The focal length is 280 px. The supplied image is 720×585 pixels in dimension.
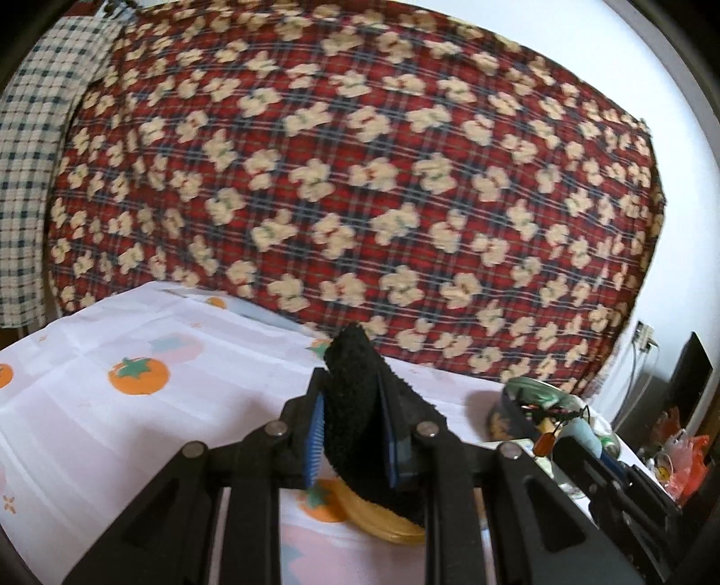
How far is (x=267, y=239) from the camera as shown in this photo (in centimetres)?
45.0

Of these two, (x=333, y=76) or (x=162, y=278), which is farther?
(x=162, y=278)

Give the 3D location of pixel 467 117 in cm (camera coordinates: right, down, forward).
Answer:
(21.3, -35.1, 38.4)

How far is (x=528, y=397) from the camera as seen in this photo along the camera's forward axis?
421mm

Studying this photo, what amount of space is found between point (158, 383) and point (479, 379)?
601 millimetres

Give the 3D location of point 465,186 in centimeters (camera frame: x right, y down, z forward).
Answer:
(19.8, -21.3, 42.0)

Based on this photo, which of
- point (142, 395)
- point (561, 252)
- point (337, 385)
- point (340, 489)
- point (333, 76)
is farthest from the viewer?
point (561, 252)

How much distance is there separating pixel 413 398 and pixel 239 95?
566 mm

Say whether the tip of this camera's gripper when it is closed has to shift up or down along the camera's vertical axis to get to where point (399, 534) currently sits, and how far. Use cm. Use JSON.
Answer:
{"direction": "down", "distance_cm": 12.7}

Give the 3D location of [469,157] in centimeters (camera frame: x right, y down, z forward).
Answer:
(20.5, -26.5, 39.9)

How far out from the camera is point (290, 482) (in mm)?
64

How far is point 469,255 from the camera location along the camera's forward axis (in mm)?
459

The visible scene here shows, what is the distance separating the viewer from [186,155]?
401 mm

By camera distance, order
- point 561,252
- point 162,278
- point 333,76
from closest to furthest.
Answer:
point 333,76
point 561,252
point 162,278

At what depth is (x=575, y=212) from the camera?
1.381ft

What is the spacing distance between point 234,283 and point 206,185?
199 mm

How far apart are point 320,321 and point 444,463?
45.6 cm

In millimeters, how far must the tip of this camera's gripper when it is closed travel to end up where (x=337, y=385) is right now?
24

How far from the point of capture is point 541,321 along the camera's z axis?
0.510 m

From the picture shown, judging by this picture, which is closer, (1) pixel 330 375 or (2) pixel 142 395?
(1) pixel 330 375

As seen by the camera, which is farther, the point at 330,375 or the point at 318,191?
the point at 318,191

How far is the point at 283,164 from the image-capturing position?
1.359 feet

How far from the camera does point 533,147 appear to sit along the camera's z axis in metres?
0.379

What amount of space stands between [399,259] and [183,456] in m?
0.444

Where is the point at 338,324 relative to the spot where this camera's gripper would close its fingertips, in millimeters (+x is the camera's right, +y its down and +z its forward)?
(-25, -4, 380)

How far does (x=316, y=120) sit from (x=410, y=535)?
0.551 meters

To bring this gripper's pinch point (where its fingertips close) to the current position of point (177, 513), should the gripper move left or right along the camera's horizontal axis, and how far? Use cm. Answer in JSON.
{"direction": "left", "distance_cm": 4.0}
